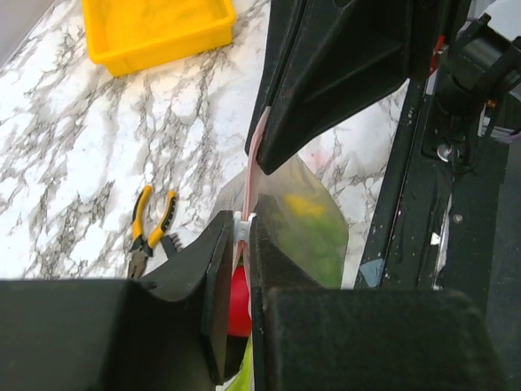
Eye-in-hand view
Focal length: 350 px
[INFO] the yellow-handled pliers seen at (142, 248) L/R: Left
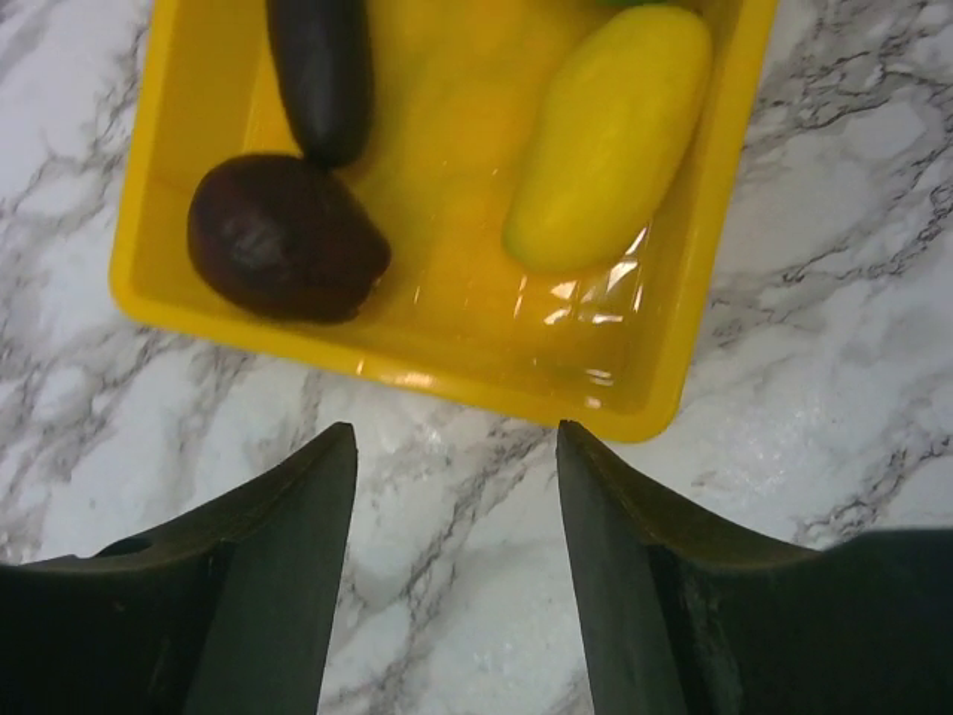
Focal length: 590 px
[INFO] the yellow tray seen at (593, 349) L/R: Right
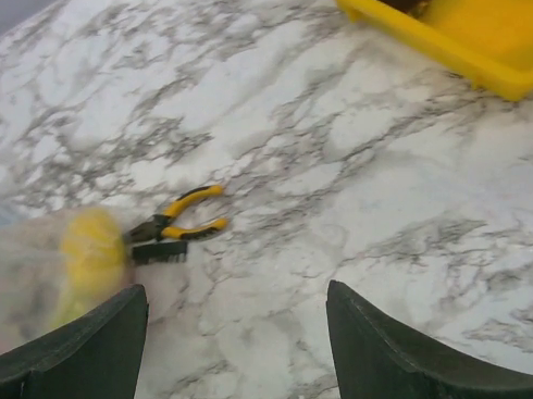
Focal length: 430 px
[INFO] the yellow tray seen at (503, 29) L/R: Right
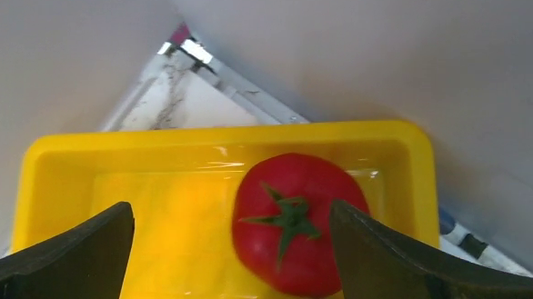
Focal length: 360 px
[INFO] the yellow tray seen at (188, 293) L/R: Left
